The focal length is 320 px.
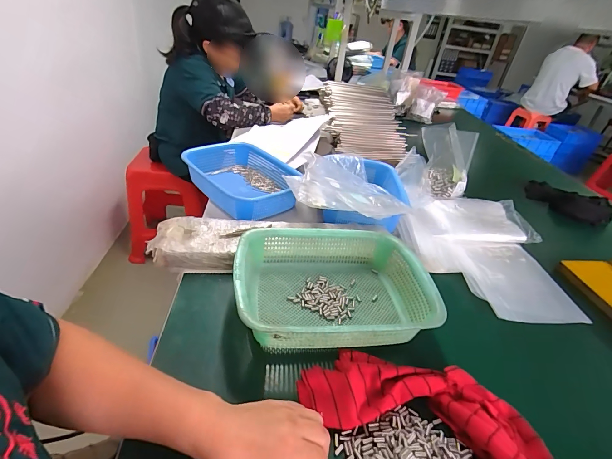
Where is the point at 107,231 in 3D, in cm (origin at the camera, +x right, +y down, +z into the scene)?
(-100.5, 1.0, 163.4)

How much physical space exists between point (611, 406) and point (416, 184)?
1.944 feet

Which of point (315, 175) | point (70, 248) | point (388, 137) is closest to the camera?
point (315, 175)

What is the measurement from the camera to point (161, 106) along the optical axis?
125.9cm

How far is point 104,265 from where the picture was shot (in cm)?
162.2

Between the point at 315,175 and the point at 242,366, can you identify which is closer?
the point at 242,366

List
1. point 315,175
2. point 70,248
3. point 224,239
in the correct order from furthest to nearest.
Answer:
1. point 70,248
2. point 315,175
3. point 224,239

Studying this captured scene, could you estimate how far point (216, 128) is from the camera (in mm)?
1191

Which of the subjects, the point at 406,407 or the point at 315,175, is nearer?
the point at 406,407

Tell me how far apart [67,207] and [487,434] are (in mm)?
1857

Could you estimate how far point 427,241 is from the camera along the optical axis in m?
0.729

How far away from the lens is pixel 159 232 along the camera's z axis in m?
0.591

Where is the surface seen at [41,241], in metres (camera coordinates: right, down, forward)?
(-1.285, 0.058, 1.569)

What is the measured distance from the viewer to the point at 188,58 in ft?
3.493

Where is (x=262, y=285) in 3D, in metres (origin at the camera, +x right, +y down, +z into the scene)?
(-0.073, 0.095, 0.546)

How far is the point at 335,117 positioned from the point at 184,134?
1.952 feet

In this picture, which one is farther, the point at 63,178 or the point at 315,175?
the point at 63,178

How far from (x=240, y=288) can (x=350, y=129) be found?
89.1cm

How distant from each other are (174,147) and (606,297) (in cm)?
140.7

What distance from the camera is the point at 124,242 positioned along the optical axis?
1.604 meters

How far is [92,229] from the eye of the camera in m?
1.621

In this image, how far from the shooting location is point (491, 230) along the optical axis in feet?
2.547

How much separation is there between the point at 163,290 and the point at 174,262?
3.841ft
